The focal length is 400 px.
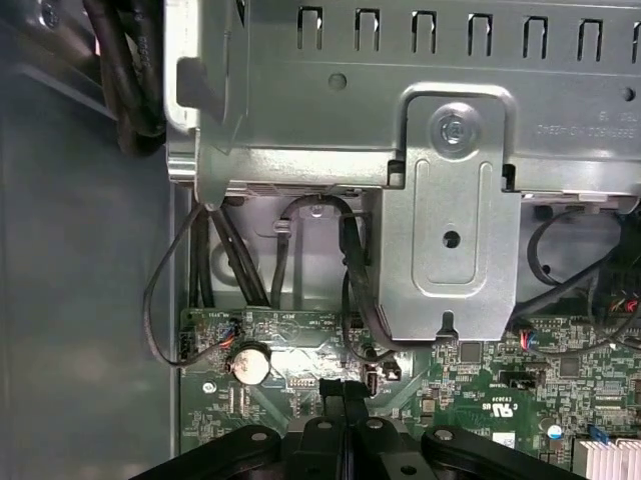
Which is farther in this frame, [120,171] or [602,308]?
[602,308]

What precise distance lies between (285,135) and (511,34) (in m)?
0.084

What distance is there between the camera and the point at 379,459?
0.094 metres

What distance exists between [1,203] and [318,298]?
0.541 ft

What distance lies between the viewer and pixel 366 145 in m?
0.136

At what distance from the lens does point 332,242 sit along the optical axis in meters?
0.233

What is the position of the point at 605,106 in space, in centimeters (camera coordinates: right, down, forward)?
(10.0, -4.8, 13.7)

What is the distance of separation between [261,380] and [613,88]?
0.668 feet

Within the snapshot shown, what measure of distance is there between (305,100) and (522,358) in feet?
0.628

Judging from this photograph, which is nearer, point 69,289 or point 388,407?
point 69,289

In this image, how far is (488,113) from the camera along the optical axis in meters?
0.135

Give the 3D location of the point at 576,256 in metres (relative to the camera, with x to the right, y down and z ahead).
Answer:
(0.156, 0.007, 0.238)

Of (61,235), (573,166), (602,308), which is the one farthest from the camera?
(602,308)

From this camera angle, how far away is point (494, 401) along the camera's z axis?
0.228m

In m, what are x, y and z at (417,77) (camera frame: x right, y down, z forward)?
(0.033, -0.057, 0.134)

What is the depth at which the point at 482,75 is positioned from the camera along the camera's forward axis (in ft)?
0.441

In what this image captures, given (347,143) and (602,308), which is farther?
(602,308)

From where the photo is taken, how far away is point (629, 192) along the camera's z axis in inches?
5.59

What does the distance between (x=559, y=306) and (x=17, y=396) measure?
0.257 meters

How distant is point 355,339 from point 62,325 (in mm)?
147

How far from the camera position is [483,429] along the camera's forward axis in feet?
0.752

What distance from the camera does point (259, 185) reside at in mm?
144

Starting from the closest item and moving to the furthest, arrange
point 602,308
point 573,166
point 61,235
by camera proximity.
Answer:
point 61,235 → point 573,166 → point 602,308
